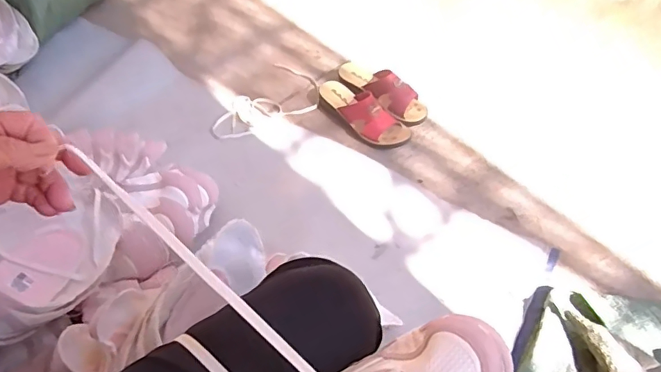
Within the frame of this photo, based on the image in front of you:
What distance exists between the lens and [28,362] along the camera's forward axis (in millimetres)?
646

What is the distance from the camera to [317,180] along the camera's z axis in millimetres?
953

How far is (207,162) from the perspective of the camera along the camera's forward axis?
0.980 metres

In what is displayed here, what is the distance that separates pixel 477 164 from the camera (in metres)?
1.002

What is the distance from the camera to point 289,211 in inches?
36.50

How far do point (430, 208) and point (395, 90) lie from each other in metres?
0.278

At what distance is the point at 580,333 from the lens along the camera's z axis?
75.8cm

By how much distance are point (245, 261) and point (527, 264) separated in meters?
0.534

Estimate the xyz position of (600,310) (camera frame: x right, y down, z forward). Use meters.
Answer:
(0.457, 0.211, 0.814)

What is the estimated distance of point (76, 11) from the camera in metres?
1.178

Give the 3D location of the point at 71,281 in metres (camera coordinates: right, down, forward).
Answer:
(-0.348, 0.128, 0.647)

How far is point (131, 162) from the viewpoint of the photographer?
79.5cm

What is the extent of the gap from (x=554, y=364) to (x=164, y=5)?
118.4 cm

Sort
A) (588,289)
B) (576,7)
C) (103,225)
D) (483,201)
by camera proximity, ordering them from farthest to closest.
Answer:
(576,7) > (483,201) > (588,289) > (103,225)

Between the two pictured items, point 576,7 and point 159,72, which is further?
point 576,7

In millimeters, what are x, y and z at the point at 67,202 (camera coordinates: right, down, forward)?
(-192, 12, 351)

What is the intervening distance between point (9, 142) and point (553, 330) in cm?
77.9

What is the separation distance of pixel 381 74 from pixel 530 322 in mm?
579

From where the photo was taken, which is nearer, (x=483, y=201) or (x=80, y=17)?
(x=483, y=201)

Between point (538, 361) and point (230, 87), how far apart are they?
81.9 cm

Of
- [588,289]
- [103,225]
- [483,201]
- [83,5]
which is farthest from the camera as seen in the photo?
[83,5]

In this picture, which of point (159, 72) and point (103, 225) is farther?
point (159, 72)

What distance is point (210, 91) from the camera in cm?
106.7
